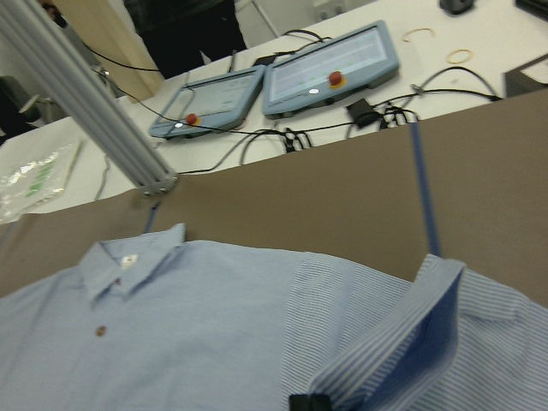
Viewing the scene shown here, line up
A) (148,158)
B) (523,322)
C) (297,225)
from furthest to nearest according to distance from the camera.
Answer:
(148,158) > (297,225) > (523,322)

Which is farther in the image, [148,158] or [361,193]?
[148,158]

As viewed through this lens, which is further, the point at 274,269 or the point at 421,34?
the point at 421,34

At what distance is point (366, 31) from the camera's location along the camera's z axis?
0.889m

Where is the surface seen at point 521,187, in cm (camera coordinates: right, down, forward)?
(24.0, -1.6, 38.5)

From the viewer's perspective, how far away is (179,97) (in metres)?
1.090

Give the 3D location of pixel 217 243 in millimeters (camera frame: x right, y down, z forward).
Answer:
(-74, 51, 509)

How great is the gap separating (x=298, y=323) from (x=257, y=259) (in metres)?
0.104

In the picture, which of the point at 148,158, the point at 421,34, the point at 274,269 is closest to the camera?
the point at 274,269

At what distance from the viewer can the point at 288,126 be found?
2.700 ft

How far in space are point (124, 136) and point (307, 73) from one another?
46.8 cm

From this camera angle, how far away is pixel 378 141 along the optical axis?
51.8cm

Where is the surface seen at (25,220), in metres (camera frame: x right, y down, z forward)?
(-0.506, 0.033, 0.800)

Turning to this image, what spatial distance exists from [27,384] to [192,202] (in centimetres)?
30.8

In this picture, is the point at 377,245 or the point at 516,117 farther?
the point at 516,117

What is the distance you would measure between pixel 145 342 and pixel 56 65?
0.350 metres

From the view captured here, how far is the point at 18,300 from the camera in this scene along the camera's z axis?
61.1cm

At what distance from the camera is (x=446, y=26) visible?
0.824m

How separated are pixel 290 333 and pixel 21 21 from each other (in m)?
0.448

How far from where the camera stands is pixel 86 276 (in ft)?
1.891

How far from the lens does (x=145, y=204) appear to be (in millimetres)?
649

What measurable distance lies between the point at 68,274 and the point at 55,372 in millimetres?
169

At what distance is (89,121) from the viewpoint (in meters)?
0.550
